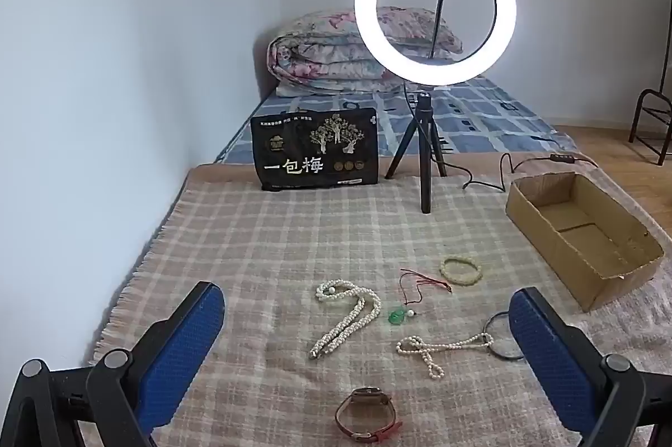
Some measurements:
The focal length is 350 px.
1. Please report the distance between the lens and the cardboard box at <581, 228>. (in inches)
20.2 in
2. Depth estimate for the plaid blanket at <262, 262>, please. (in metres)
0.478 m
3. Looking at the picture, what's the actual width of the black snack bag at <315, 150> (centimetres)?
14.7 cm
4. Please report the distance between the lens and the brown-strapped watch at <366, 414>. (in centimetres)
28.9 cm
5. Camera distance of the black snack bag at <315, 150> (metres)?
0.632 m
